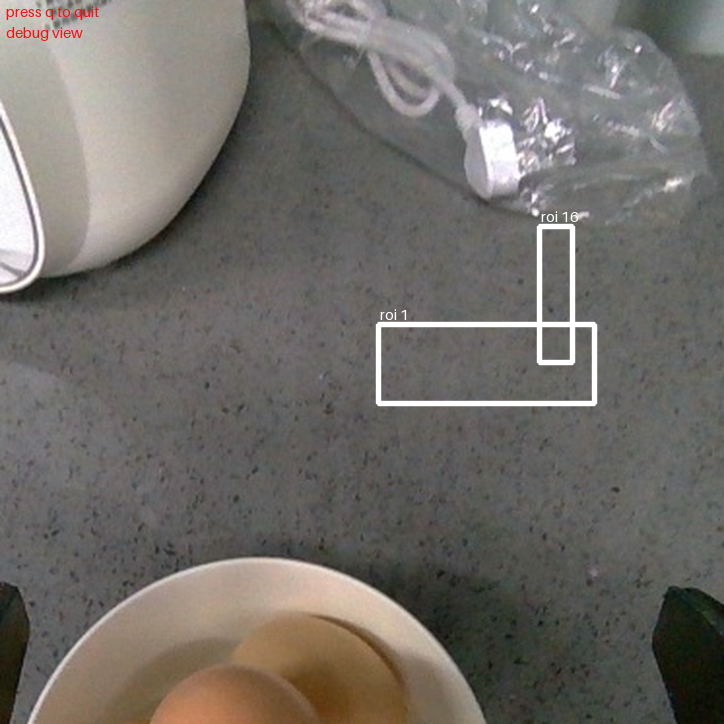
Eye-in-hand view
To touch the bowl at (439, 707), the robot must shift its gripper 1.5 inches right, 3.6 inches down and 2.4 inches forward.
